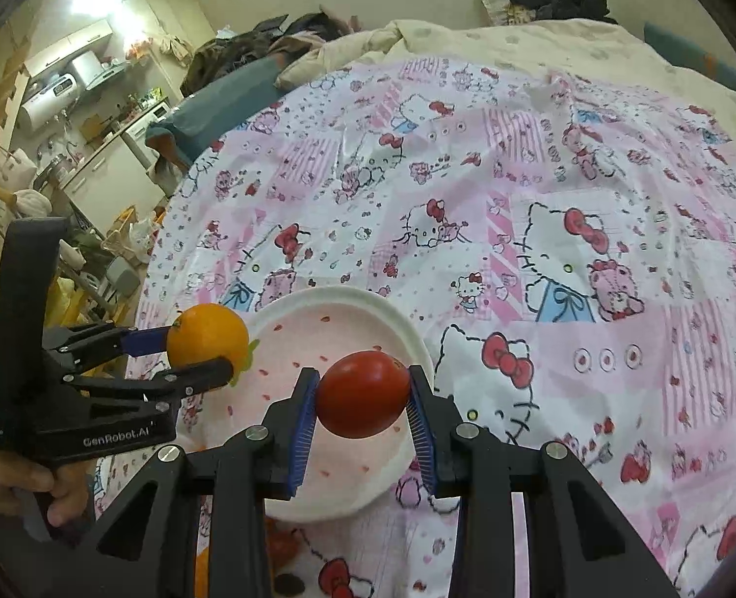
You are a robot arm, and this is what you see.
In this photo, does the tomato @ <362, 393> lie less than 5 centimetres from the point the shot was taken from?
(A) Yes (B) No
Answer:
B
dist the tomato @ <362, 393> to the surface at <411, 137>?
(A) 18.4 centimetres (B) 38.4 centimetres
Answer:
B
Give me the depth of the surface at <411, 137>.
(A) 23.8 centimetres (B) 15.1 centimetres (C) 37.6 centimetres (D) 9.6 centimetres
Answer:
C
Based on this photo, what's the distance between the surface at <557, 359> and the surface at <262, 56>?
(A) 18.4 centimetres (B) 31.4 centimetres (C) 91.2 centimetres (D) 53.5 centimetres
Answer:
C
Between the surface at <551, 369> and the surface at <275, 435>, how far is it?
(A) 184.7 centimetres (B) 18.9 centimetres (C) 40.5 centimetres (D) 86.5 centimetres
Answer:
B
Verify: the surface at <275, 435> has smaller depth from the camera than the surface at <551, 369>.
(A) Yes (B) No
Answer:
A
